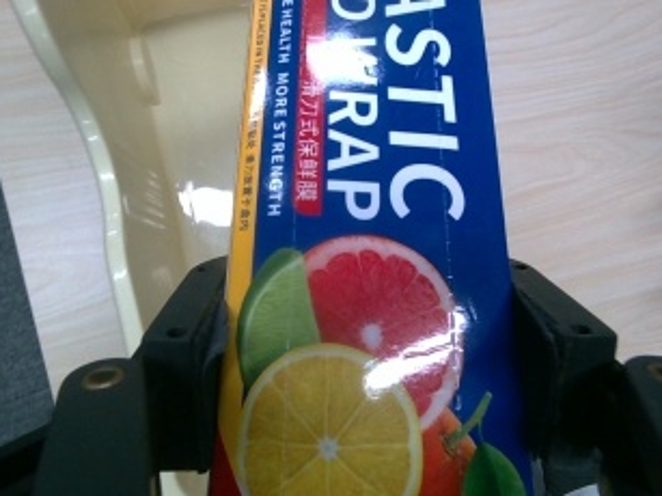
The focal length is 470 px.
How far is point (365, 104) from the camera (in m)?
0.103
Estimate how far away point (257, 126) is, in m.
0.098
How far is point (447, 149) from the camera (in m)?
0.098
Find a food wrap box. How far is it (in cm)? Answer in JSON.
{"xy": [371, 419], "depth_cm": 7.8}
